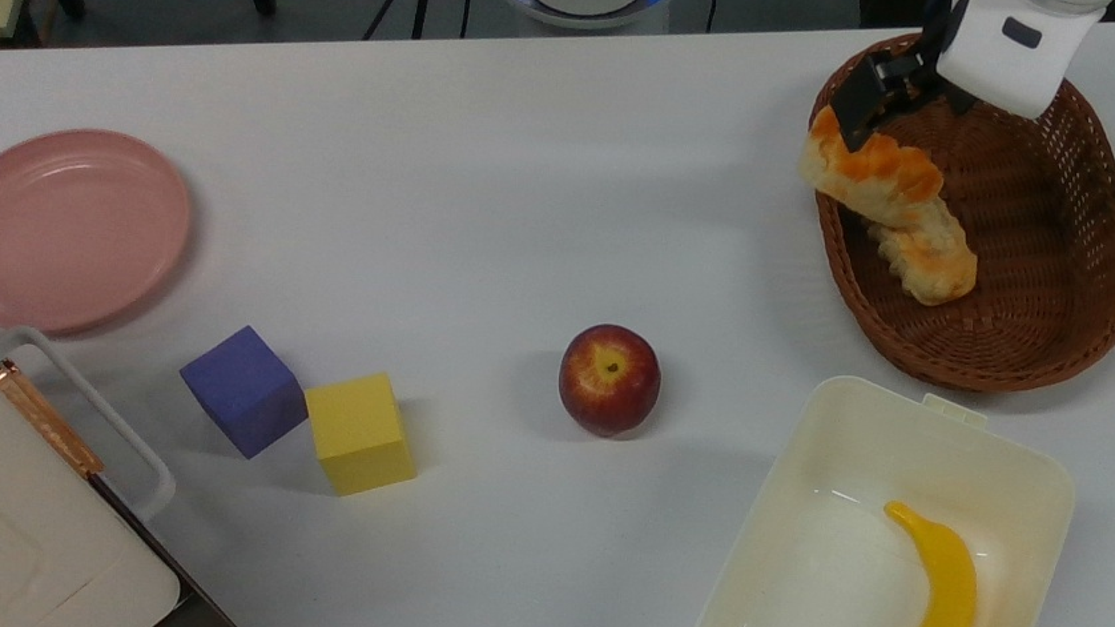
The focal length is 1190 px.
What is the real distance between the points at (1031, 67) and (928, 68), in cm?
10.7
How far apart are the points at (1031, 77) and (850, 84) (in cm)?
14.7
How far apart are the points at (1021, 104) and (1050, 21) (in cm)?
4.4
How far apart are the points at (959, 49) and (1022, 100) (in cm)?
4.4
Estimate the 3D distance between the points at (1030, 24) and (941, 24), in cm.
6.9
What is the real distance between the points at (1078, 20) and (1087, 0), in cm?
1.1
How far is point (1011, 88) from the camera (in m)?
0.630
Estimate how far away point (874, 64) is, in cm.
72.3
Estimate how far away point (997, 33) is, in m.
0.625
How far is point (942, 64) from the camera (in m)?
0.635
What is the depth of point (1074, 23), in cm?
62.9
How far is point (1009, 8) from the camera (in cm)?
62.5
